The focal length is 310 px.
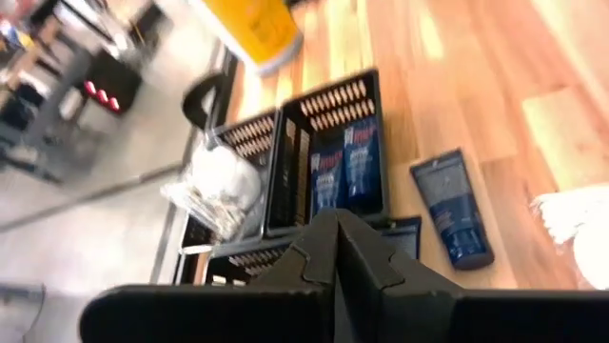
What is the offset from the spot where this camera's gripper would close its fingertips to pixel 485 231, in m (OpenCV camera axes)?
(0.120, 0.022, 0.113)

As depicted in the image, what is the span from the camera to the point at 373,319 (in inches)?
2.49

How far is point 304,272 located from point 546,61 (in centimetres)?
31.9

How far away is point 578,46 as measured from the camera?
0.261 meters

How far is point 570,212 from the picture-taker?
0.674 ft

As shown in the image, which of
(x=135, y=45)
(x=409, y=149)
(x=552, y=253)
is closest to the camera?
(x=552, y=253)

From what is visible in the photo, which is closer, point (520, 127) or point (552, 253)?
point (552, 253)

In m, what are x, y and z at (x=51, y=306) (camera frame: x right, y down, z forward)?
(-1.857, 0.959, 2.222)

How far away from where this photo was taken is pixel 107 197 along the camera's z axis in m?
2.589

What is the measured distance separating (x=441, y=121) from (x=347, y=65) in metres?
0.160

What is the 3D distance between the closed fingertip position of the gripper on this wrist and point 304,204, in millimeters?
219

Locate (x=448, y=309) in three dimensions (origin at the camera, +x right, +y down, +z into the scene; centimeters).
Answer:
(1.7, 1.6, 3.6)

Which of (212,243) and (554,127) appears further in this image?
(212,243)

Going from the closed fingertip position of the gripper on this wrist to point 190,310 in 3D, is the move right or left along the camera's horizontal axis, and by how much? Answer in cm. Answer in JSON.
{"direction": "left", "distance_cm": 2.3}

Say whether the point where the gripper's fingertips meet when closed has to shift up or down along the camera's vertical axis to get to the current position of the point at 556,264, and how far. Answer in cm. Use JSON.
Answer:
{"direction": "down", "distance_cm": 4.2}

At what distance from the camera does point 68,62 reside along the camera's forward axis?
10.269 feet

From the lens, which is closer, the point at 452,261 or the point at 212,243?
the point at 452,261

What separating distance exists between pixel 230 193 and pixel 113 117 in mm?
3689

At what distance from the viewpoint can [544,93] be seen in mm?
257

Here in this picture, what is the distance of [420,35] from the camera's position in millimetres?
361

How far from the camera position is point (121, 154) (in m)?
2.838

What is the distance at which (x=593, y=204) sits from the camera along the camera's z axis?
20.0 cm

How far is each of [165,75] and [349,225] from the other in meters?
3.596

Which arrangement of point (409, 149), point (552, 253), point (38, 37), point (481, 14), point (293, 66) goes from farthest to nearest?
point (38, 37), point (293, 66), point (481, 14), point (409, 149), point (552, 253)

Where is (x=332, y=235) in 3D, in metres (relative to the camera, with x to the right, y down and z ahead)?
(0.007, 0.016, 0.081)

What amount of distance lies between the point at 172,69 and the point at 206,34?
1.618 feet

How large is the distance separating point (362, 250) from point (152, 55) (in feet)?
14.169
